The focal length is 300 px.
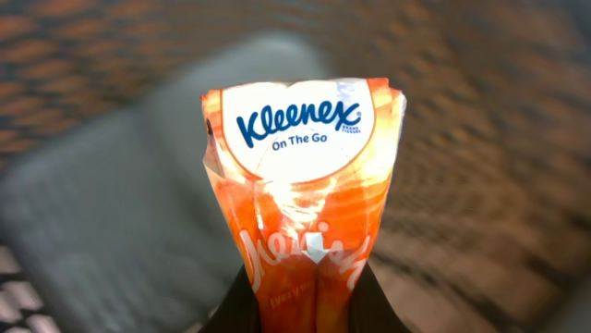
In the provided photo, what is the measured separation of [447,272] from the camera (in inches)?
16.43

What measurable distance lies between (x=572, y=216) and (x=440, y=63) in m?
0.282

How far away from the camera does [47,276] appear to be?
11.03 inches

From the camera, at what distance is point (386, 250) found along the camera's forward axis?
399 millimetres

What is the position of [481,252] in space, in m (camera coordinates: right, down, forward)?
(0.271, 0.125, 0.435)

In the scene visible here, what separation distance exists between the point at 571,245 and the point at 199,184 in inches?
20.18

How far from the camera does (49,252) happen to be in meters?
0.283

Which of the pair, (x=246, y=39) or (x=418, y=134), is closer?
(x=246, y=39)

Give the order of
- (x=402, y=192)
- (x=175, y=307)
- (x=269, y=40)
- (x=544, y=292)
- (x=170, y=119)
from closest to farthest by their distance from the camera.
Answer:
(x=175, y=307) → (x=170, y=119) → (x=269, y=40) → (x=402, y=192) → (x=544, y=292)

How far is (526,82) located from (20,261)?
1.985ft

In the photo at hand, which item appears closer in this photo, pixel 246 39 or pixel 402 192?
pixel 246 39

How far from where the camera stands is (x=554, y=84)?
365 millimetres

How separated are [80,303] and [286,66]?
12.93 inches

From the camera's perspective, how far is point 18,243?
0.278m

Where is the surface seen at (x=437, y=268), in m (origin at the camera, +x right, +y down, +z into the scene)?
(0.196, 0.141, 0.414)

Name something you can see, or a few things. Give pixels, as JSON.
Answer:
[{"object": "orange tissue pack", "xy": [301, 185]}]

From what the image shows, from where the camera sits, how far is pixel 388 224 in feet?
1.327

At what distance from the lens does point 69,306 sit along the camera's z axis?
0.922 ft
